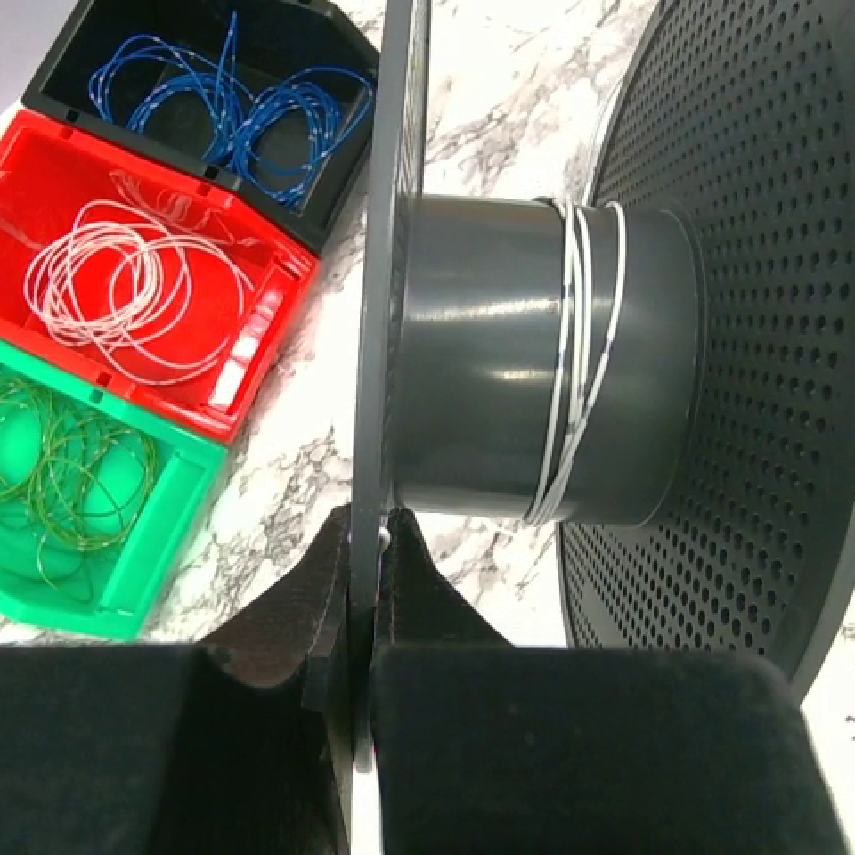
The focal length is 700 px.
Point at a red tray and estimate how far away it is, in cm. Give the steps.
Position in the image: (47, 170)
Endpoints: (70, 370), (169, 169)
Span in the image = √((169 - 70)² + (370 - 169)²) = 224 px
Real span ≈ 11.9 cm
Distance from the camera = focal length × real span / span in the image = 700 × 11.9 / 224 = 37.2 cm
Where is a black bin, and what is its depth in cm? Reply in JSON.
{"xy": [287, 36], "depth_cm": 41.0}
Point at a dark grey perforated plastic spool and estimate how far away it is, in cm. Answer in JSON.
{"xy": [763, 120], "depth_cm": 12.4}
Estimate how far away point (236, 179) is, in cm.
36.7
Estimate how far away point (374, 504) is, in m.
0.094
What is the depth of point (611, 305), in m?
0.135
